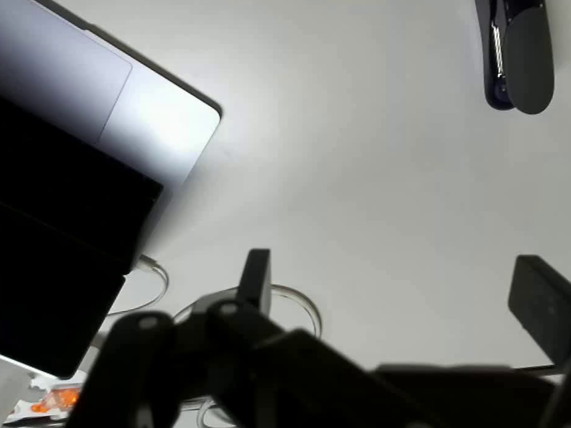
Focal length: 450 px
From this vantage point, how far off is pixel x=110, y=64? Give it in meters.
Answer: 0.395 m
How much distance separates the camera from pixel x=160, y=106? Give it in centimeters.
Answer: 41.0 cm
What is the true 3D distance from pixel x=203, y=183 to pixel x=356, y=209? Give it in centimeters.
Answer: 15.5 cm
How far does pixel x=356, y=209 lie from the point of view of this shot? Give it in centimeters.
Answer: 45.8 cm
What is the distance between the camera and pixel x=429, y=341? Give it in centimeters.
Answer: 53.9 cm
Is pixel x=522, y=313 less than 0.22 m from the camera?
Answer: yes
